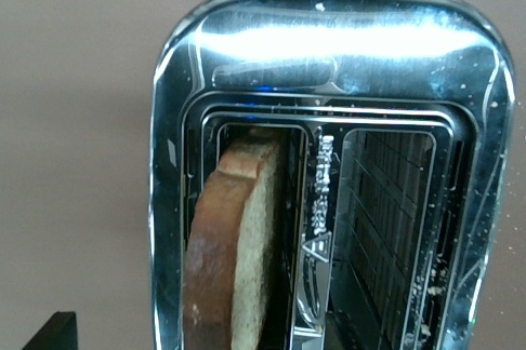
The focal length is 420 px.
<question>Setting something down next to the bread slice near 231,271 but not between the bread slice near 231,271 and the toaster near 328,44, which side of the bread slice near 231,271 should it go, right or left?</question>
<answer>left</answer>
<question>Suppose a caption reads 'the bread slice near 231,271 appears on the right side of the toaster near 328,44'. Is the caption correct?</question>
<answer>no</answer>
